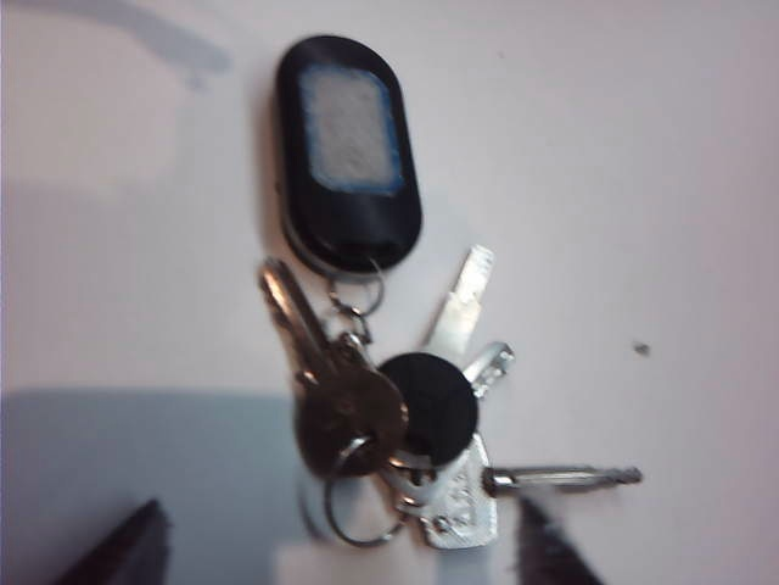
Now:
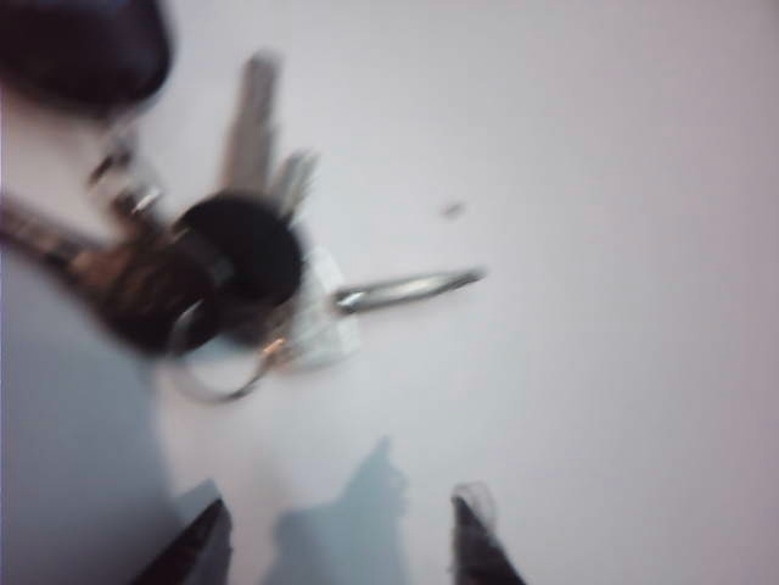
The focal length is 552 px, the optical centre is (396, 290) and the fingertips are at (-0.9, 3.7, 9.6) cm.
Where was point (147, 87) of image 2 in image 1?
[391, 258]
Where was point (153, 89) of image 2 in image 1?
[396, 262]
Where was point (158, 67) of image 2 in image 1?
[407, 245]
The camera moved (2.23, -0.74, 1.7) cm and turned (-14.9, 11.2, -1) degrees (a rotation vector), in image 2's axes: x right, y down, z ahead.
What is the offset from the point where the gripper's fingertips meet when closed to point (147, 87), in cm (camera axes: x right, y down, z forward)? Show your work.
Match in image 1: (391, 258)
Lens distortion: small
Without the rotation = (391, 258) rotated by (14.9, -11.2, 1) degrees = (280, 104)
Shift in x = 280 - 147 = 133 px
Pixels from centre = 280 - 396 = -116 px
Depth = (focal length * move right - pixels from centre * move ahead) / shift = (552 * 2.23 - (-116) * 1.7) / 133 = (1230.96 - (-197.2)) / 133 = 1428.16 / 133 = 10.7 cm
Right of the camera = (x - centre x) * depth / focal length = (147 - 396) * 10.7 / 552 = -4.8 cm
Down from the camera = (y - centre y) * depth / focal length = (87 - 290) * 10.7 / 552 = -3.9 cm
From the fingertips = (right, down, depth) - fingertips = (-4.8, -3.9, 10.7) - (-0.9, 3.7, 9.6) = (-3.9, -7.6, 1.1) cm
Between the fingers? no
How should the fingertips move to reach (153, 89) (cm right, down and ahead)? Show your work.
Match in image 1: (396, 262)
Lens distortion: small
Without the rotation = (396, 262) rotated by (14.9, -11.2, 1) degrees = (285, 109)
Shift in x = 285 - 153 = 132 px
Pixels from centre = 285 - 396 = -111 px
Depth = (focal length * move right - pixels from centre * move ahead) / shift = (552 * 2.23 - (-111) * 1.7) / 132 = (1230.96 - (-188.7)) / 132 = 1419.66 / 132 = 10.8 cm
Right of the camera = (x - centre x) * depth / focal length = (153 - 396) * 10.8 / 552 = -4.8 cm
Down from the camera = (y - centre y) * depth / focal length = (89 - 290) * 10.8 / 552 = -3.9 cm
From the fingertips = (right, down, depth) - fingertips = (-4.8, -3.9, 10.8) - (-0.9, 3.7, 9.6) = (-3.9, -7.6, 1.2) cm
Between the fingers? no
